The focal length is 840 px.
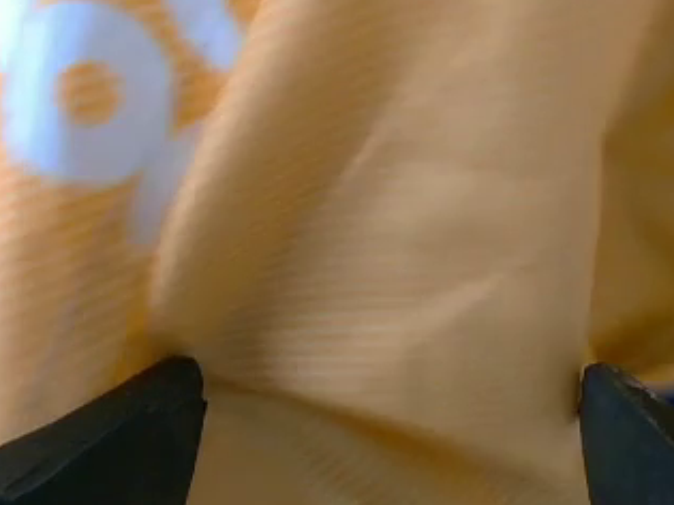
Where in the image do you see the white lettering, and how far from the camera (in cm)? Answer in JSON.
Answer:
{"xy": [112, 43], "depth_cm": 12.5}

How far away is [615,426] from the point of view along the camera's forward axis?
0.120 m

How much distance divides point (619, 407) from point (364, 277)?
0.146 feet

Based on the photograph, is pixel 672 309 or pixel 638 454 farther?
pixel 672 309

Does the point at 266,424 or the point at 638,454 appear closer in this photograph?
the point at 638,454

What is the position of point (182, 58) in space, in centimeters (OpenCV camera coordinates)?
(-2.3, -2.9, 12.9)

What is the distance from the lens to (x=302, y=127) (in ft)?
0.428

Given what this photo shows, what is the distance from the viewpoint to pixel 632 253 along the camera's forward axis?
0.553 ft

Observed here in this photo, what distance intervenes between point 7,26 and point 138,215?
0.105ft

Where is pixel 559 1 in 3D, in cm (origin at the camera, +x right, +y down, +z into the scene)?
(3.4, -3.9, 12.8)

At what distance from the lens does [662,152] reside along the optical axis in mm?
168

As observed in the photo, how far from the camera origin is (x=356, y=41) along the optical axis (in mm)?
127

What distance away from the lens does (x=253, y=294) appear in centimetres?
14.3

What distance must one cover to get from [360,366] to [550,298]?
0.034 metres

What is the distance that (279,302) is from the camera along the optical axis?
142mm

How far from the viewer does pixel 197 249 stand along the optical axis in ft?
0.441
